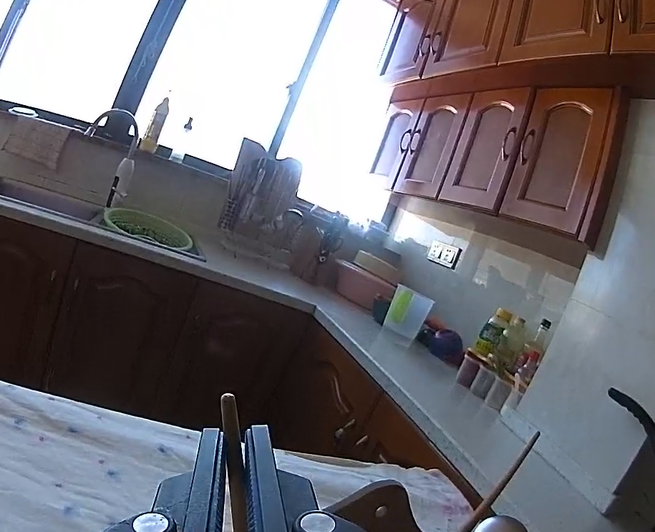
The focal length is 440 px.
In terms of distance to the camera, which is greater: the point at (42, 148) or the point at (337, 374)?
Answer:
point at (42, 148)
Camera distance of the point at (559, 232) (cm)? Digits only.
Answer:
96
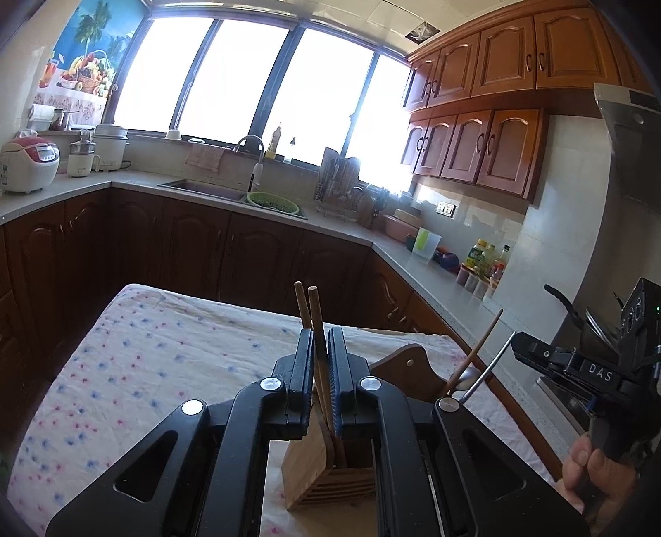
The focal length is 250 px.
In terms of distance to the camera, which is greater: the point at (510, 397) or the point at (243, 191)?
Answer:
point at (243, 191)
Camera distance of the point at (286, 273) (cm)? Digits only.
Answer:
128
